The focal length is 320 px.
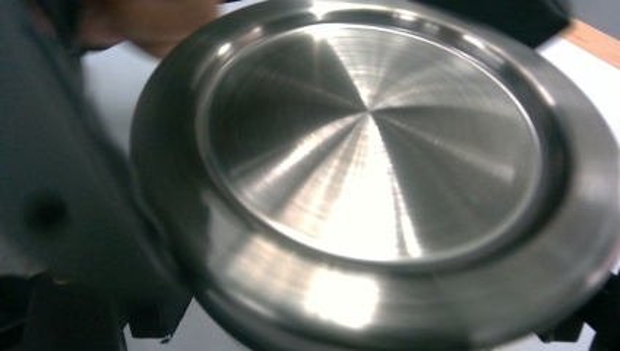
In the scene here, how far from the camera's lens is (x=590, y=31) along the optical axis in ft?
1.33

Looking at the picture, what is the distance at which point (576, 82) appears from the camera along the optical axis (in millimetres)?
313

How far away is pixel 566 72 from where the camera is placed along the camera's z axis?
0.32m

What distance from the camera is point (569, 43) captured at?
388 mm

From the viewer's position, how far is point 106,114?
0.939 ft

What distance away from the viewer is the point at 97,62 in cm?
33.1

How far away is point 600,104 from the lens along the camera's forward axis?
0.959ft

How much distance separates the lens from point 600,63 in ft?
1.08
